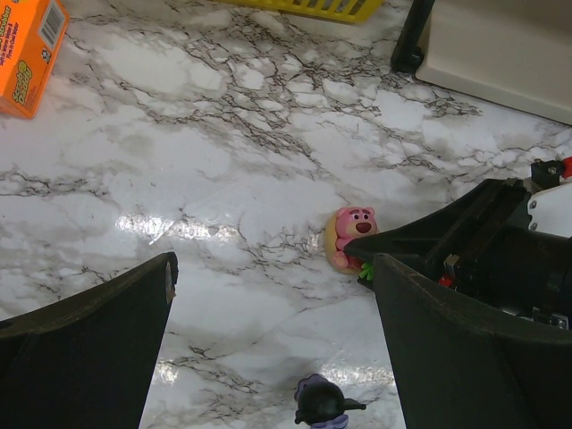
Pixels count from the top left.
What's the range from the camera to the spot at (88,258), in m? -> about 0.292 m
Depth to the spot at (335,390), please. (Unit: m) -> about 0.272 m
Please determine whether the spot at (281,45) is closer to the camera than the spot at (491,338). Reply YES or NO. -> NO
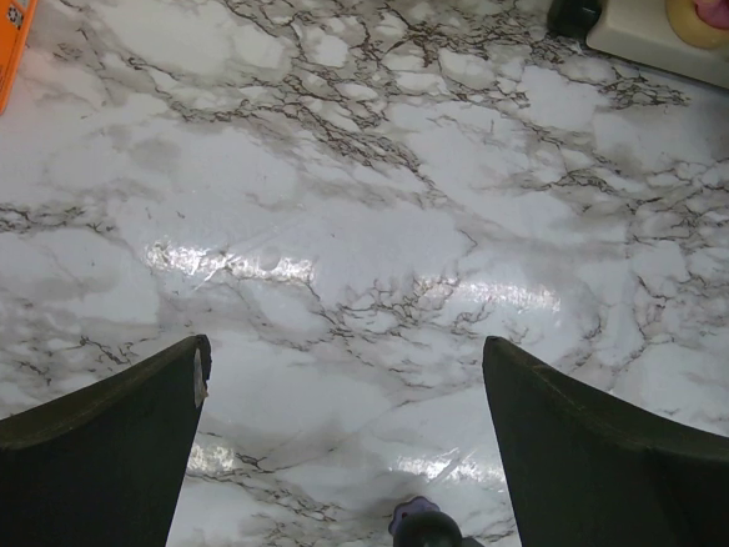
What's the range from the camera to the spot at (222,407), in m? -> about 0.284 m
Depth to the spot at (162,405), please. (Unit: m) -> about 0.117 m
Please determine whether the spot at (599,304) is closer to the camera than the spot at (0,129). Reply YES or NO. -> NO
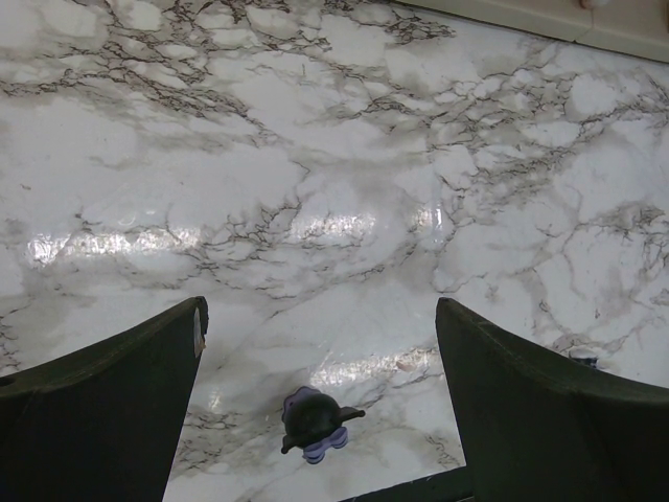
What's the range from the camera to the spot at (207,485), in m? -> about 0.275 m
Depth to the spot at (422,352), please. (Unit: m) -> about 0.336 m
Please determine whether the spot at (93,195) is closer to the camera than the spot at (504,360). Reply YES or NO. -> NO
